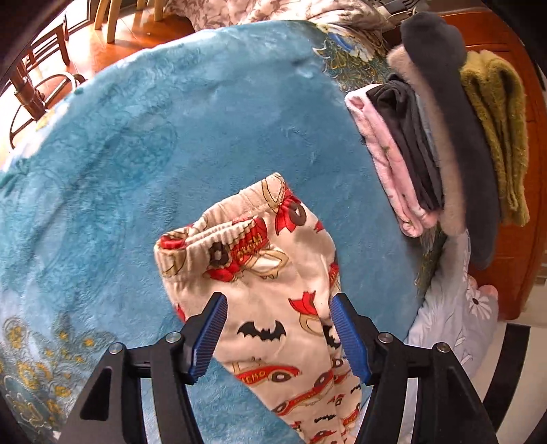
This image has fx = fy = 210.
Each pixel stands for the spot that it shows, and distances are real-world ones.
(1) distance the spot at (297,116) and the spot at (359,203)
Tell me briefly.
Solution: Roughly 11.3cm in a straight line.
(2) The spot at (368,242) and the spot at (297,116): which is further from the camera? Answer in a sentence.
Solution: The spot at (368,242) is more distant.
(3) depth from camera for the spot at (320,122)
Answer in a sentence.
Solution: It's 17.1cm away.
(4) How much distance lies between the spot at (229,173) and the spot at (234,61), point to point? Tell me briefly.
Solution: Estimated: 10.0cm.
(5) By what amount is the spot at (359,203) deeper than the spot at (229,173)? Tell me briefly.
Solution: Around 9.0cm, I think.
